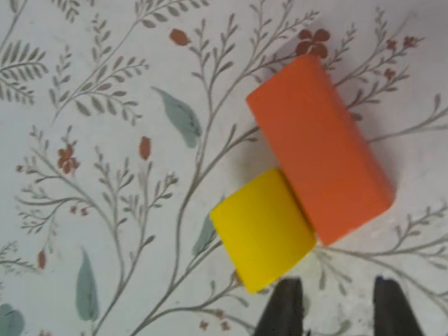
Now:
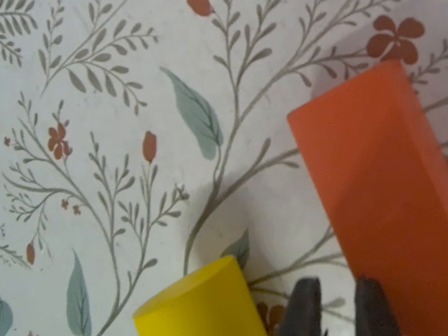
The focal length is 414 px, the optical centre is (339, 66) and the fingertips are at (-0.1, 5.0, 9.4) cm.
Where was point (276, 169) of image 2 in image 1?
[241, 145]
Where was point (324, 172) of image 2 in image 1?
[275, 135]
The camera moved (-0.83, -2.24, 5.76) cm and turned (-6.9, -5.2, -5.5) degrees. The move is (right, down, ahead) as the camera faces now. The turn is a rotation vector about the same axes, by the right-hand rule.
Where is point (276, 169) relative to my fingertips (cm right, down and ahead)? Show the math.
In image 1: (241, 145)
Lens distortion: small
Corrected for the turn = (241, 145) rotated by (6.9, 5.2, 5.5) degrees = (277, 86)
Disparity in y = 86 − 169 = -83 px
Pixels from centre = 86 − 66 = 20 px
Depth = (focal length × move down − pixels from centre × move ahead) ÷ disparity = (414 × (-2.24) − 20 × 5.76) ÷ (-83) = (-927.36 − 115.2) ÷ (-83) = -1042.56 ÷ (-83) = 12.6 cm
Right of the camera ≈ -1.9 cm
Down from the camera ≈ 2.9 cm
From the fingertips = (right, down, depth) − fingertips = (-1.9, 2.9, 12.6) − (-0.1, 5.0, 9.4) = (-1.8, -2.1, 3.2) cm
Between the fingers? no
